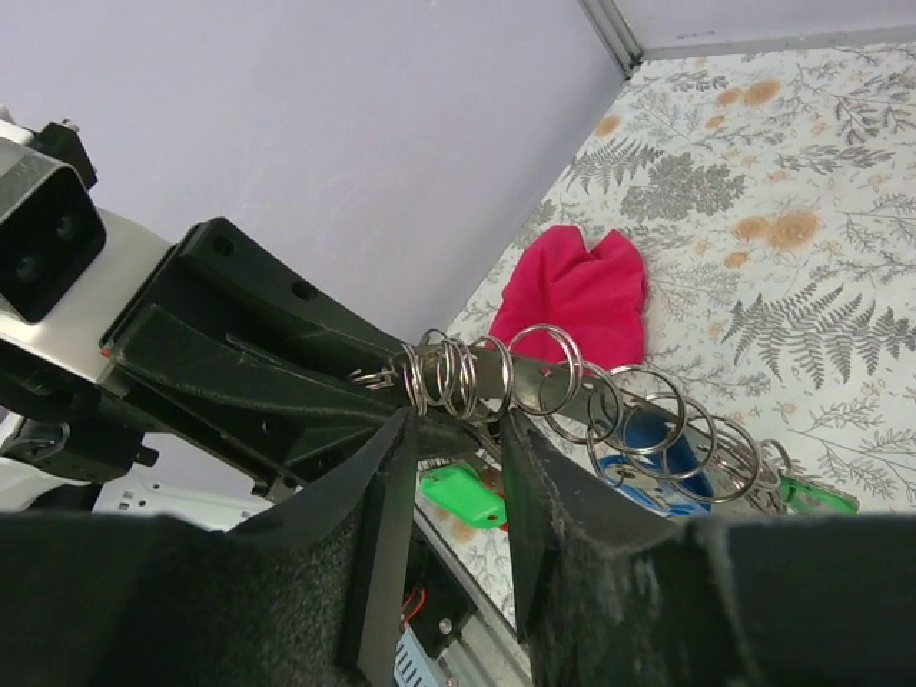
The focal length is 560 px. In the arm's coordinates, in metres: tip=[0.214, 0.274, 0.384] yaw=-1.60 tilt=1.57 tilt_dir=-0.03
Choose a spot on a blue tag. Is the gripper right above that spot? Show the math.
Blue tag: pixel (650, 438)
Where the gripper would land: (826, 656)
Gap right in the image: about 0.039 m (measured in the arm's xy plane; from this camera angle, the point appears left of the landing spot)
Gap up in the image: about -0.007 m (measured in the arm's xy plane; from this camera angle, the point appears above the landing spot)
Image right, in the arm's axes = (cos(yaw), sin(yaw)) = (cos(-1.60), sin(-1.60)) = (-0.029, -1.000)
Image up, in the arm's axes = (-sin(yaw), cos(yaw)) = (1.000, -0.029)
Move = gap right * image right + gap up * image up = 0.039 * (-0.029, -1.000) + (-0.007) * (1.000, -0.029) = (-0.008, -0.039) m
Target = tip + move = (0.214, 0.274) + (-0.008, -0.039) = (0.206, 0.235) m
Distance to move = sqrt((-0.008)^2 + (-0.039)^2) = 0.040 m
Lined up (within 0.02 m)? 0.040 >= 0.02, so no
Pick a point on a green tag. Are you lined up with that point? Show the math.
Green tag: pixel (465, 494)
Where the gripper would land: (826, 656)
Gap right in the image: about -0.058 m
Gap up in the image: about 0.023 m
Image right, in the arm's axes = (cos(yaw), sin(yaw)) = (cos(-1.60), sin(-1.60)) = (-0.029, -1.000)
Image up, in the arm's axes = (-sin(yaw), cos(yaw)) = (1.000, -0.029)
Move = gap right * image right + gap up * image up = -0.058 * (-0.029, -1.000) + 0.023 * (1.000, -0.029) = (0.025, 0.057) m
Target = tip + move = (0.214, 0.274) + (0.025, 0.057) = (0.239, 0.331) m
Distance to move = sqrt(0.025^2 + 0.057^2) = 0.062 m
Lined up (within 0.02 m)? 0.062 >= 0.02, so no
